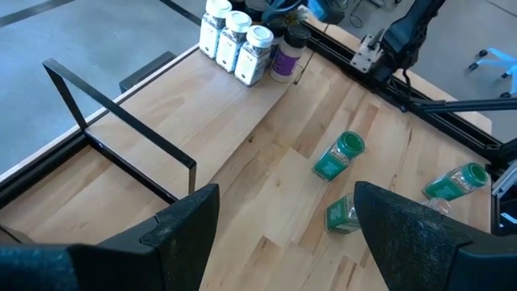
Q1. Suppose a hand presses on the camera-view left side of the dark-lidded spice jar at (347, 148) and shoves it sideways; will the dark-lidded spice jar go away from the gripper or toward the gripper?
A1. away from the gripper

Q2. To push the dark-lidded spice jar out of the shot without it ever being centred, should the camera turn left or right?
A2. left

